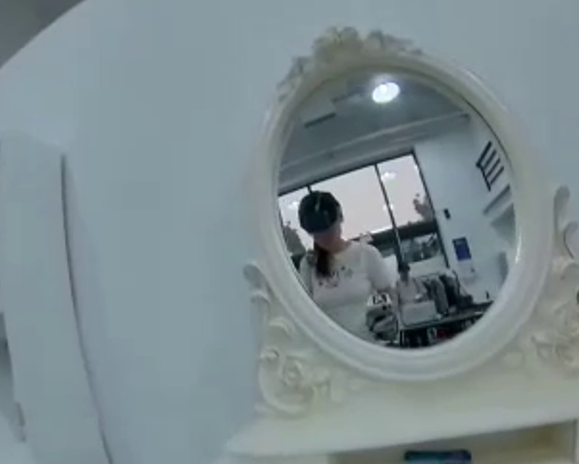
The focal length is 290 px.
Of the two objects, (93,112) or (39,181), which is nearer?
(39,181)

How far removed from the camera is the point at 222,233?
0.670m

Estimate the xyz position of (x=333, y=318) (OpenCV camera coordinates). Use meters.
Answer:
(0.085, 0.157, 0.524)

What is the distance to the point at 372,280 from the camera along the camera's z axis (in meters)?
0.541

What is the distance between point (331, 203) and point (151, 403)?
0.694 metres

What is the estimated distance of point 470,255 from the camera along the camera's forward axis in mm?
506

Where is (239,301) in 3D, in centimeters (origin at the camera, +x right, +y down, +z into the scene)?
(-10.9, 14.8, 61.8)

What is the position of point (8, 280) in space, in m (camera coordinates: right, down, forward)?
(-0.824, 0.077, 0.637)

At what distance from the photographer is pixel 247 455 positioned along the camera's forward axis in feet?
1.227

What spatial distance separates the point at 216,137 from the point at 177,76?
0.963ft

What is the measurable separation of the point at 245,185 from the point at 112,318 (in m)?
0.558

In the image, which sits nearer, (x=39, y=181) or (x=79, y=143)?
(x=39, y=181)

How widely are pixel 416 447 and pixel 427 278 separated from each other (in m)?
0.307

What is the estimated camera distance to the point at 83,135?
3.189 ft

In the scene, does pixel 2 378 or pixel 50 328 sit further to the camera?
pixel 2 378

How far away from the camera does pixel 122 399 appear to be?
680 mm

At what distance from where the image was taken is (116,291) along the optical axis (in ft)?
2.496

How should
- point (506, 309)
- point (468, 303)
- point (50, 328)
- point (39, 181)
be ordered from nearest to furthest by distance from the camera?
point (506, 309) → point (468, 303) → point (50, 328) → point (39, 181)

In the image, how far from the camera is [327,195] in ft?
1.998

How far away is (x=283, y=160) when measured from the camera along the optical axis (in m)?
0.642

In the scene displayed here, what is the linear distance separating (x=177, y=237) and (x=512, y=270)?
0.721 meters

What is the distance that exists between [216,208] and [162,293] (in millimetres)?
259

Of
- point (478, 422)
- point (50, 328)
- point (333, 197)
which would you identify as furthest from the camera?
point (50, 328)
